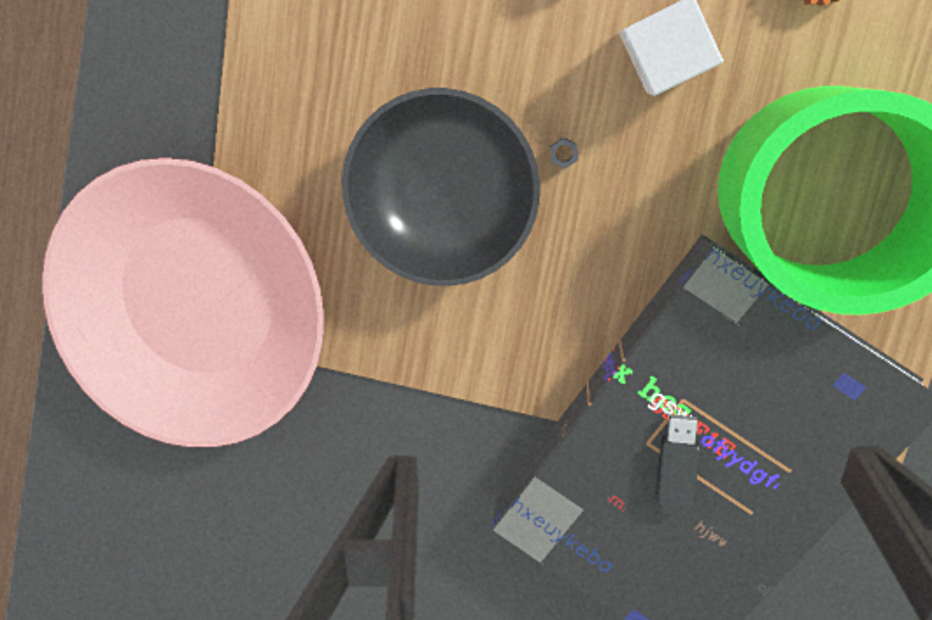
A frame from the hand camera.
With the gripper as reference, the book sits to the right.
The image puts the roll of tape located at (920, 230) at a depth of 32.3 cm.
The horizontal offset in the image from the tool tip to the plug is 7.7 cm right.
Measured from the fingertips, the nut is 23.6 cm away.
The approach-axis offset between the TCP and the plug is 15.3 cm.
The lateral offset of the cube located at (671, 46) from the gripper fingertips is 6.2 cm right.
